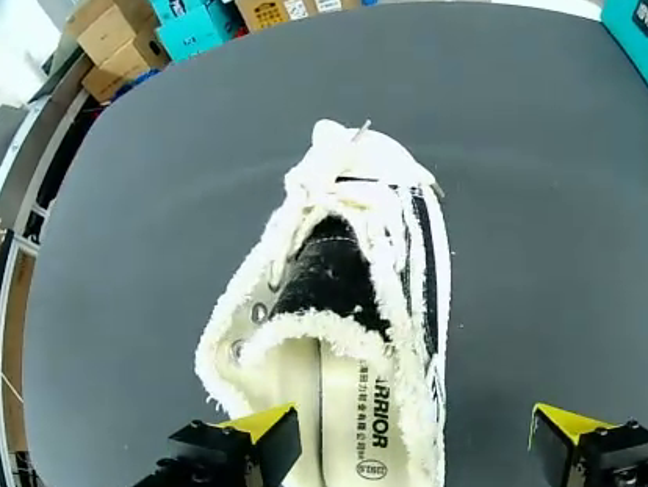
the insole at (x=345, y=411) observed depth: 16.1 cm
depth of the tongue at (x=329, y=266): 12.5 cm
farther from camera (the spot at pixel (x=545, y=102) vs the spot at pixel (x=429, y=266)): the spot at pixel (x=545, y=102)
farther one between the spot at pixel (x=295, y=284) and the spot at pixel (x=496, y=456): the spot at pixel (x=496, y=456)
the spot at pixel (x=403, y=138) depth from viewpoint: 25.2 cm
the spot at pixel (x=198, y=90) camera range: 40.2 cm
